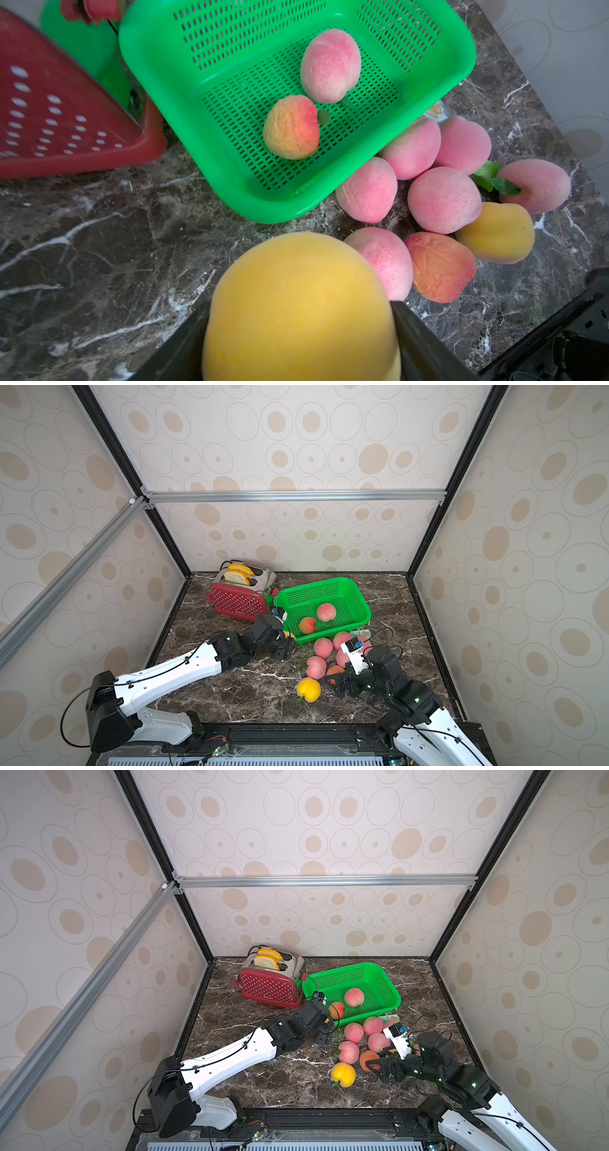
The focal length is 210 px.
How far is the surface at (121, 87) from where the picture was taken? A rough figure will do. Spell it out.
twenty-one centimetres
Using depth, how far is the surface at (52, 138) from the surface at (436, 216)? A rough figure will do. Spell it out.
forty centimetres
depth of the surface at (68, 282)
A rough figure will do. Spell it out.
twenty-three centimetres
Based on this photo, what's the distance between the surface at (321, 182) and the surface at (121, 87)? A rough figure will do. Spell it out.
twenty-one centimetres
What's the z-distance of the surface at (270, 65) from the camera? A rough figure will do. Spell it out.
thirty-three centimetres
